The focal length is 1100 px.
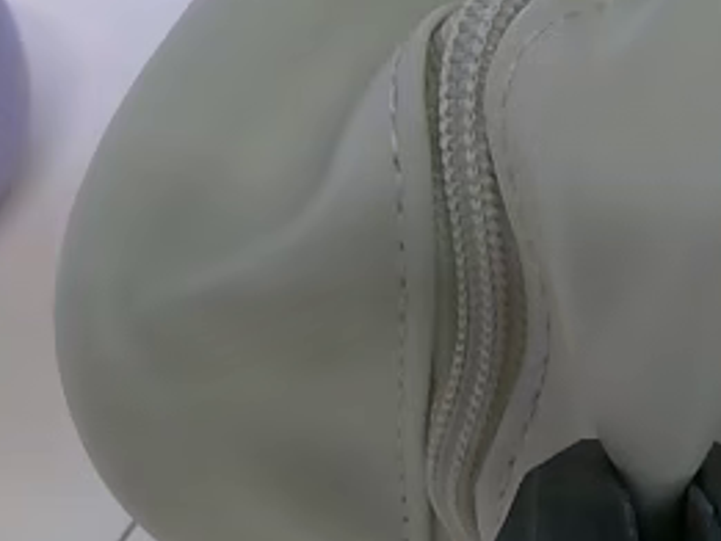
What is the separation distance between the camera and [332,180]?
11.2cm

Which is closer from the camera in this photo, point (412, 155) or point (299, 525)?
point (412, 155)

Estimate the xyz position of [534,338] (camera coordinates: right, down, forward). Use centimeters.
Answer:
(1.6, 0.6, 10.2)

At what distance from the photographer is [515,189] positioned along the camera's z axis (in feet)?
0.33

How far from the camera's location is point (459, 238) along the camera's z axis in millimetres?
104

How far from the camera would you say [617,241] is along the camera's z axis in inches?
3.55

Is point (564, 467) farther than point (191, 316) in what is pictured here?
No

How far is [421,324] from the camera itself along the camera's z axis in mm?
109

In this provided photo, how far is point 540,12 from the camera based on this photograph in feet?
0.35

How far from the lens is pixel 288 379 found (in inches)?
4.75

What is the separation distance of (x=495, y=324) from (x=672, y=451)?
26 millimetres

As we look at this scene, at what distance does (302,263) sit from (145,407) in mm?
30

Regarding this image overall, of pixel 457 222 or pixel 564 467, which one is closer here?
pixel 564 467

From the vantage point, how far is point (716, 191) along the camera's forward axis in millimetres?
86

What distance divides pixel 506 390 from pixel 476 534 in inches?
0.83

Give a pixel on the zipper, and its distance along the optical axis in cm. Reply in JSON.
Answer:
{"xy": [470, 227], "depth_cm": 10.3}

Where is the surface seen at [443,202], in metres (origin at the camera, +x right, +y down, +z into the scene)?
(0.008, -0.006, 0.104)
